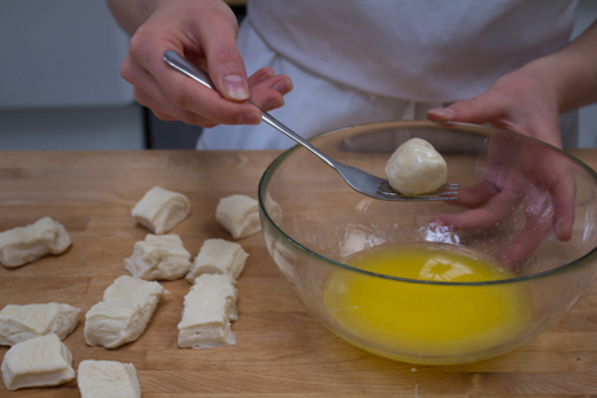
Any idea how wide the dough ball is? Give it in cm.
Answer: 3.5
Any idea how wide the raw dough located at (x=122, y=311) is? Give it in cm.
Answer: 3.0
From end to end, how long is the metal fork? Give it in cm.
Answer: 19.1
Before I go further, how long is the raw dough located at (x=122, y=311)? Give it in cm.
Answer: 5.1
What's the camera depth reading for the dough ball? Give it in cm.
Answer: 46.2
